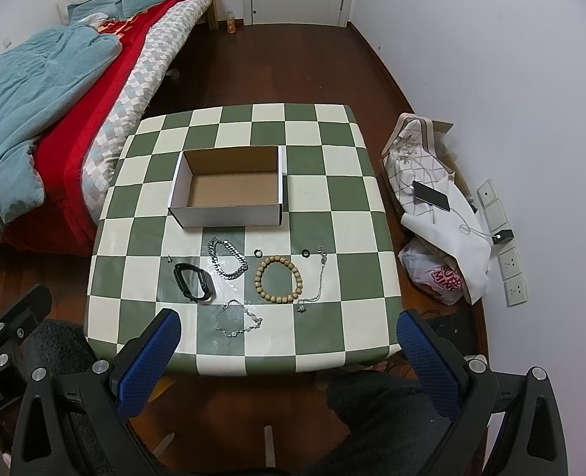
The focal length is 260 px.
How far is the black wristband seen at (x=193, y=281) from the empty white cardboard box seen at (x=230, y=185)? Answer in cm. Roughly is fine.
About 19 cm.
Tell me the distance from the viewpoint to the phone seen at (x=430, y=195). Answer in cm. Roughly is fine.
Maybe 80 cm.
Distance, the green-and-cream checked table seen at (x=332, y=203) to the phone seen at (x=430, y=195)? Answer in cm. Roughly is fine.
Roughly 52 cm in a straight line.
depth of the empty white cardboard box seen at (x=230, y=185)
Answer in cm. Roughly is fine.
48 cm.
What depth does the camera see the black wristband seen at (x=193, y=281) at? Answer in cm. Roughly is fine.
Around 40 cm.
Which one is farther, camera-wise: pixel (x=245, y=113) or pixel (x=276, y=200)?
The farther one is pixel (x=245, y=113).
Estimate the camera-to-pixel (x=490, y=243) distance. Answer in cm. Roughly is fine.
Roughly 68 cm from the viewpoint.
